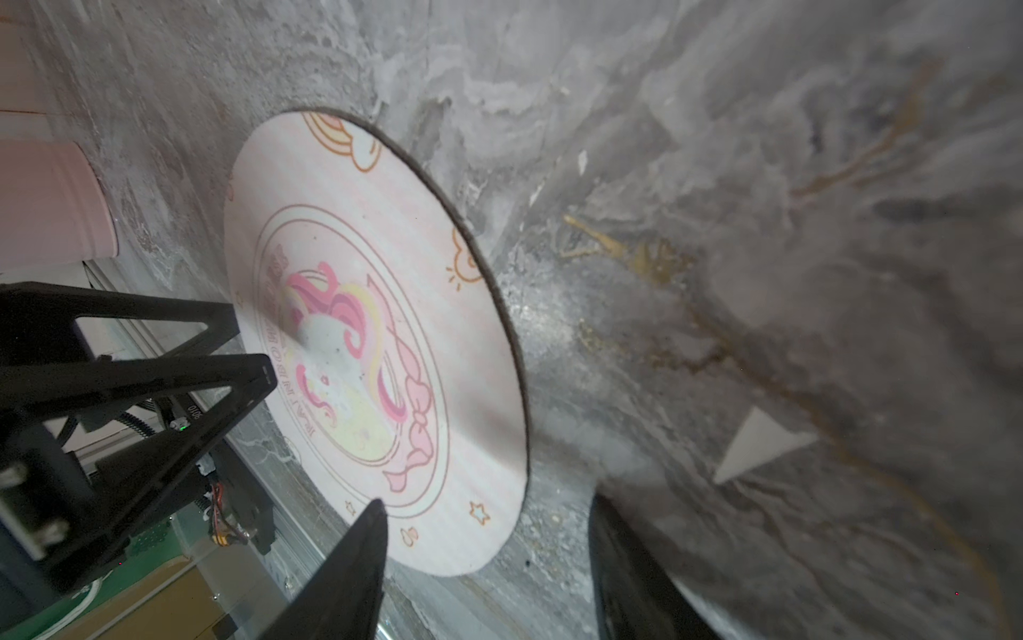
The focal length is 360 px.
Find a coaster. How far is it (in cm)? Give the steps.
Pixel: (364, 301)
Edges: (288, 113), (465, 573)
Size in pixels = √((465 - 288)² + (573 - 113)²) = 493 px
True size ≈ 16.9 cm
Depth = focal length × true size / size in pixels = 360 × 16.9 / 493 = 12.3 cm
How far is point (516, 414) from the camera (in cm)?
10.2
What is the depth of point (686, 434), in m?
0.076
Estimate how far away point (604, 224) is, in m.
0.073
